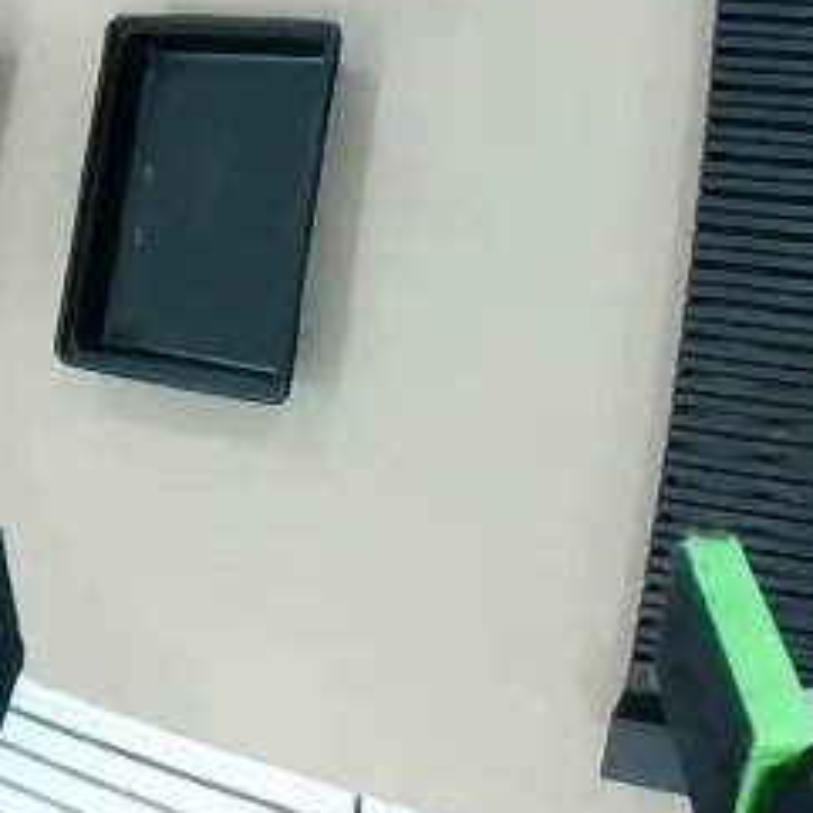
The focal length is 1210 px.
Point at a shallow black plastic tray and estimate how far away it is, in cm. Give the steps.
Position in the image: (210, 106)
Edge pixels: (83, 181), (310, 214)
Span in the image = √((310 − 83)² + (214 − 181)²) = 229 px
Real span ≈ 12.5 cm
Depth = focal length × real span / span in the image = 1210 × 12.5 / 229 = 66.0 cm
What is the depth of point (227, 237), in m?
0.627
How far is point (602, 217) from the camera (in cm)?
54.8
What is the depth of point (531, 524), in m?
0.545
